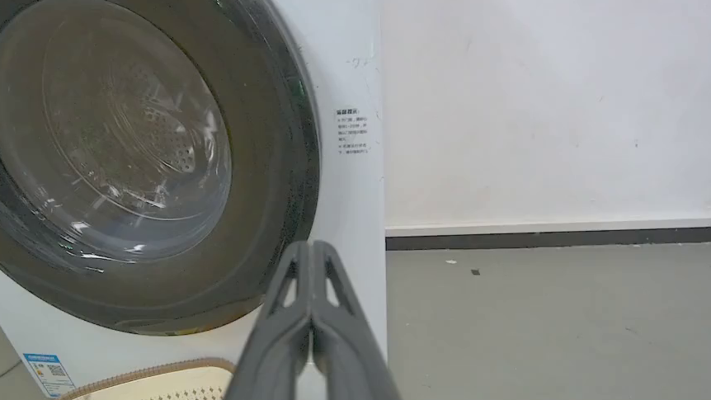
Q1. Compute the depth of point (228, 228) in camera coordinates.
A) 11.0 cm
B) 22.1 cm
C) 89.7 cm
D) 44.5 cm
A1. D)

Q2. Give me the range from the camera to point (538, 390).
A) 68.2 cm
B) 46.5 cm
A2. A)

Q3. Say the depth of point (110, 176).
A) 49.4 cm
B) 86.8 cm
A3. A)

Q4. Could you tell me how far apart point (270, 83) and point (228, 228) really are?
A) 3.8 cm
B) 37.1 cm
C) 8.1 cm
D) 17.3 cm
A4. D)

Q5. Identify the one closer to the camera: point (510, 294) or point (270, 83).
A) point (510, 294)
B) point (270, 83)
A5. B)

